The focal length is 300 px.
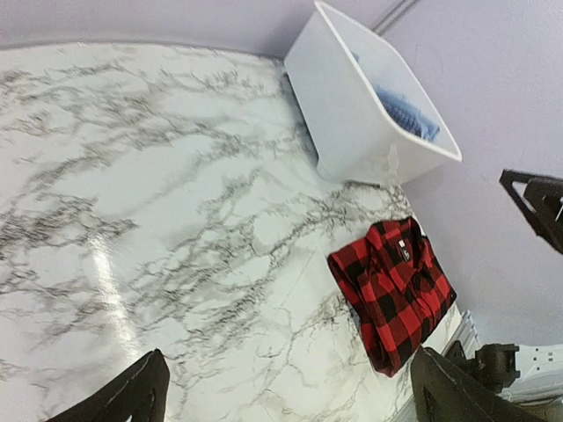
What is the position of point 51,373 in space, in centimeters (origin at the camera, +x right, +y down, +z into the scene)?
(-20.9, 13.8, 18.0)

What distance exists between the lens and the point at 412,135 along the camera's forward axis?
372 mm

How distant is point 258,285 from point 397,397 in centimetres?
28.7

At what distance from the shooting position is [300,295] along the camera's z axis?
0.368m

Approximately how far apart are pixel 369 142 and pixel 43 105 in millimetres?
440

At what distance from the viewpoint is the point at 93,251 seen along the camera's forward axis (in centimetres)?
25.1

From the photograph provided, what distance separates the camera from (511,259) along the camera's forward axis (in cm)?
52.3

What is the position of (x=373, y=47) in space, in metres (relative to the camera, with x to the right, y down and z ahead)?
(0.198, -0.391, 0.587)

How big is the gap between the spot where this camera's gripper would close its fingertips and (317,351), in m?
0.279

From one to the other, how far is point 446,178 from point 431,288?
11.20 inches

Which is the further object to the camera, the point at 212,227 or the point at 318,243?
the point at 318,243

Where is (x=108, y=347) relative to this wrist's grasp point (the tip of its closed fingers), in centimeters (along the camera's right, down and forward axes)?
(-16.6, 6.8, 12.9)

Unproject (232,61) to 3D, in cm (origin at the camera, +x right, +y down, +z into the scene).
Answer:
(-10.3, -29.3, 50.4)

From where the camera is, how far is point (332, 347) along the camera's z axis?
360mm

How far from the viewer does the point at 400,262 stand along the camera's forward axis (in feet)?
1.473

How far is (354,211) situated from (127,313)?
1.273 feet

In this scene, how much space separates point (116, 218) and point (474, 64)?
72.1 cm

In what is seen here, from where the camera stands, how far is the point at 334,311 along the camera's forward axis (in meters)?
0.387

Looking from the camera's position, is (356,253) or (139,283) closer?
(139,283)

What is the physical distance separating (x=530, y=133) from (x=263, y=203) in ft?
1.827

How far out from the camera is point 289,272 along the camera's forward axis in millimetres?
375

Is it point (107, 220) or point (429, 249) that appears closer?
point (107, 220)

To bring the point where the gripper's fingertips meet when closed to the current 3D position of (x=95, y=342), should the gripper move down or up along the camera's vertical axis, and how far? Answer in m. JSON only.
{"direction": "down", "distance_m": 0.062}

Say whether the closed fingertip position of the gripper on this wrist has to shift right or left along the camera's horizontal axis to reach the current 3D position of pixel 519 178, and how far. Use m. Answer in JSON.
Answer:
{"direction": "right", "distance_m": 0.243}

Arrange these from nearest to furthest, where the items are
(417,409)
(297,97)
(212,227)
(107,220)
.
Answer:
(417,409), (107,220), (212,227), (297,97)

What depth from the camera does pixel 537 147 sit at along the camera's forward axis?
1.462 ft

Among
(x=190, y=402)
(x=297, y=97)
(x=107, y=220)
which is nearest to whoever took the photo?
(x=190, y=402)
